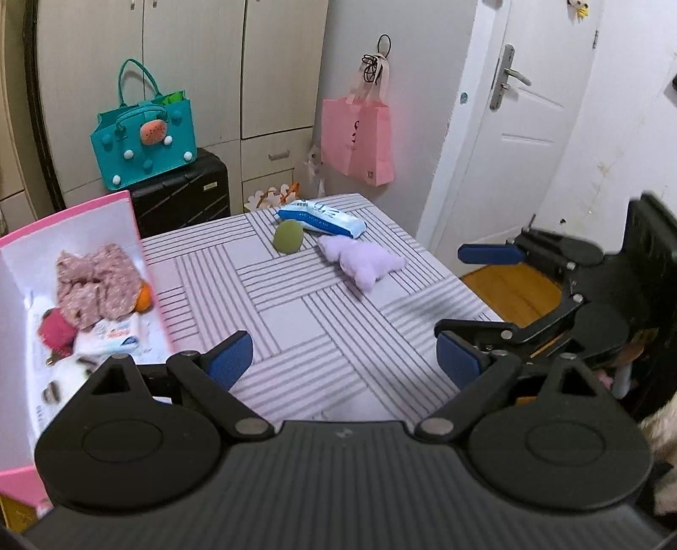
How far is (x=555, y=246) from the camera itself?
0.216 meters

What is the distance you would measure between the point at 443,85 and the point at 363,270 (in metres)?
0.681

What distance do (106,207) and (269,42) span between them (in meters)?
0.959

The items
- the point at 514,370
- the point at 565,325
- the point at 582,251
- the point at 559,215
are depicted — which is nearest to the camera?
the point at 514,370

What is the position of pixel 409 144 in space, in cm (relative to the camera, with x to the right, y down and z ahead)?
(21.1, -36.3, 92.8)

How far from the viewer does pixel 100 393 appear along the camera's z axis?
65mm

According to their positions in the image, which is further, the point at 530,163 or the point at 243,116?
the point at 530,163

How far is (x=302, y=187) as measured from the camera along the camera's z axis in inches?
53.86

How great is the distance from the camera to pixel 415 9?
2.321ft

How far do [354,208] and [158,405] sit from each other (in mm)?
511

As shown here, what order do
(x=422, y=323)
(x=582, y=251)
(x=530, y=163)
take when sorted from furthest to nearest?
(x=530, y=163) → (x=422, y=323) → (x=582, y=251)

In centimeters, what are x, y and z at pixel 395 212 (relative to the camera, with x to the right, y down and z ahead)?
(18.9, -16.9, 108.7)

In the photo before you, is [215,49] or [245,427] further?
[215,49]

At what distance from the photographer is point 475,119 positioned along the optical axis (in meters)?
0.821

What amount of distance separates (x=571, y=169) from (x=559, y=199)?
18.3 centimetres

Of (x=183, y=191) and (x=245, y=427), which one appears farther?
(x=183, y=191)

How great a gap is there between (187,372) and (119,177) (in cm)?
89.3

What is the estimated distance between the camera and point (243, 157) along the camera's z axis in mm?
1173

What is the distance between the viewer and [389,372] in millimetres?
313

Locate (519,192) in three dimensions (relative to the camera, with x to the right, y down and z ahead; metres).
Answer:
(0.808, -0.312, 1.250)

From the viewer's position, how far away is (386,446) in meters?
0.052

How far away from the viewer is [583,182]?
1.233 meters

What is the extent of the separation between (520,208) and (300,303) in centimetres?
137.7
